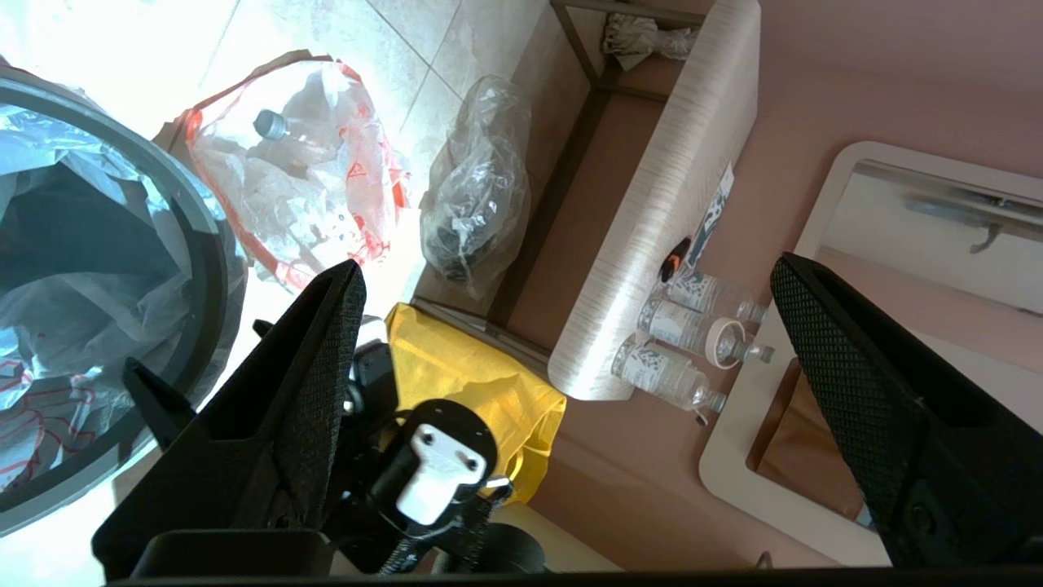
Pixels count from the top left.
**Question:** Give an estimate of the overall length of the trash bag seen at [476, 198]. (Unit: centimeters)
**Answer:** About 37.3 centimetres, I think.

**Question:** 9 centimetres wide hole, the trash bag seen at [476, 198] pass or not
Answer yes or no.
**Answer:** no

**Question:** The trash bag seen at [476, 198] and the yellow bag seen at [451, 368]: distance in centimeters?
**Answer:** They're about 28.1 centimetres apart.

